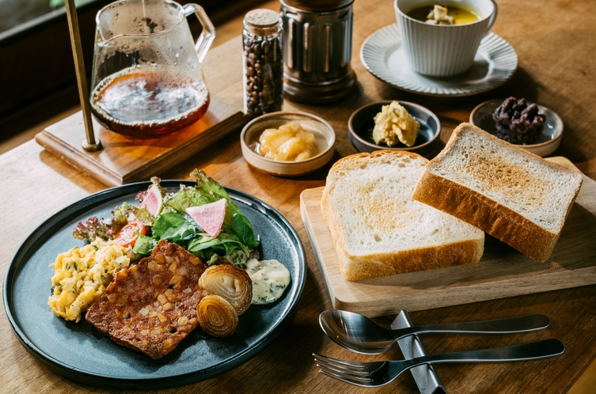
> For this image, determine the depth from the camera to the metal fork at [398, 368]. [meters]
0.633
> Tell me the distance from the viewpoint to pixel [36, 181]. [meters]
0.824
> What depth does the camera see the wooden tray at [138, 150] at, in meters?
0.833
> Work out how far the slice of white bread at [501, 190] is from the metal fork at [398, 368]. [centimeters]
18.9
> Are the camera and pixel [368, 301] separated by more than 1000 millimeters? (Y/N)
N
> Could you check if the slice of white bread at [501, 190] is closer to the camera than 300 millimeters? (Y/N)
N
